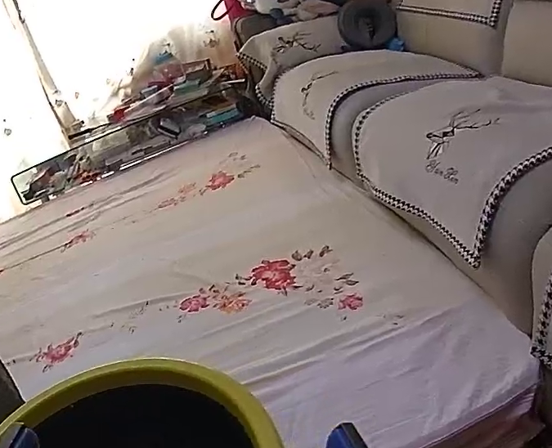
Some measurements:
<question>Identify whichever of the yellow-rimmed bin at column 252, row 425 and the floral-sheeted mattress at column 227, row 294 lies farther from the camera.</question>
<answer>That's the floral-sheeted mattress.</answer>
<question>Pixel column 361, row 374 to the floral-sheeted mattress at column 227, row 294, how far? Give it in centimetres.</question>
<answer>It comes to 44.1 cm.</answer>
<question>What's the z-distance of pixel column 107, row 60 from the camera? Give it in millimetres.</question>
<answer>2500 mm or so.</answer>
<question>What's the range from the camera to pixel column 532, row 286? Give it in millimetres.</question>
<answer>776 mm from the camera.</answer>
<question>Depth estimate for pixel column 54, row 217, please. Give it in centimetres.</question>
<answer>Somewhere near 209.8 cm.</answer>
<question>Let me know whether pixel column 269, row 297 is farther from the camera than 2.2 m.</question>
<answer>no</answer>
